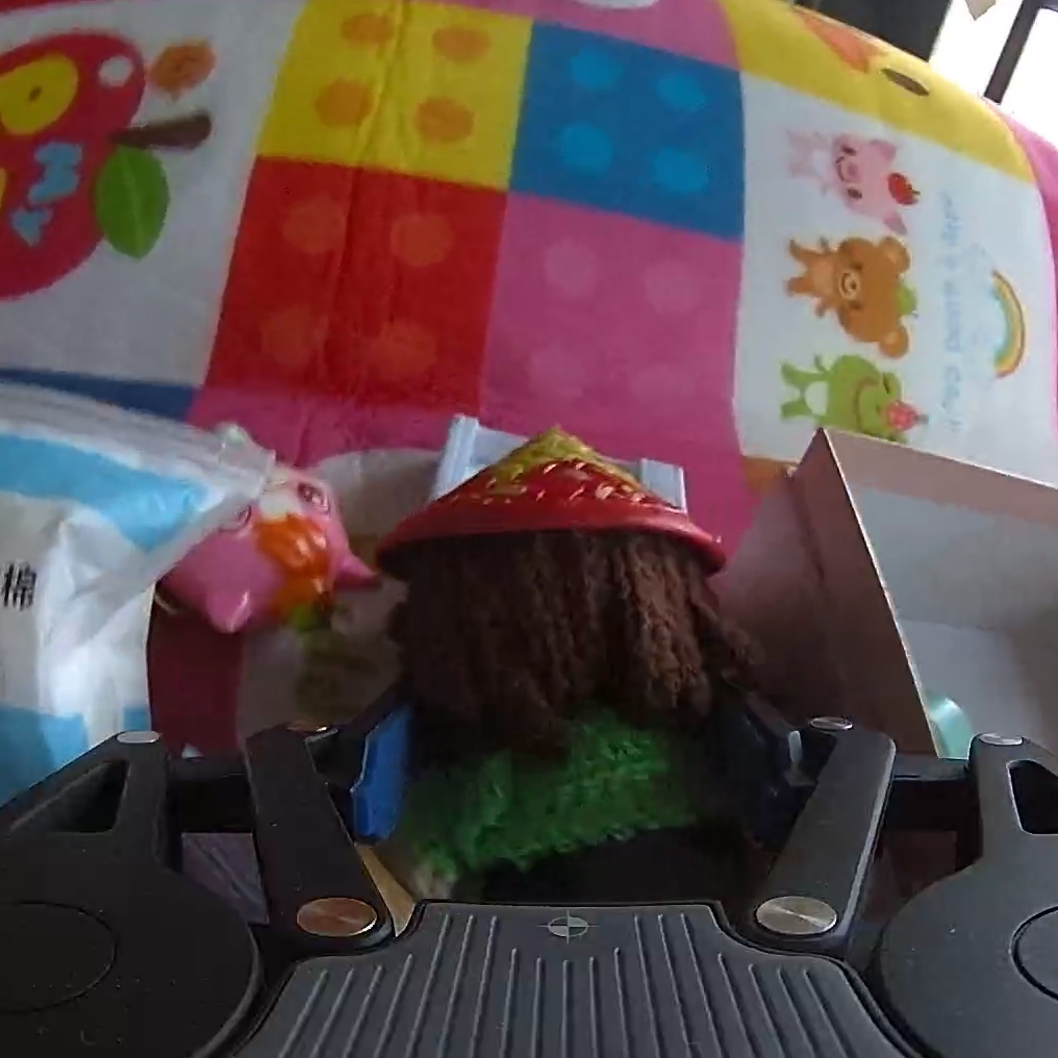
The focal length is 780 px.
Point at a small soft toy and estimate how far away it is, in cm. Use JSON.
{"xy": [571, 653], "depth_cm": 12.7}
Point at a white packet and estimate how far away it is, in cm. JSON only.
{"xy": [9, 531], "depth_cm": 10.1}
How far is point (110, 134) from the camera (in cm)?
23.9
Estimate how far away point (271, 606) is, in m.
0.162
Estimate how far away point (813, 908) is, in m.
0.062
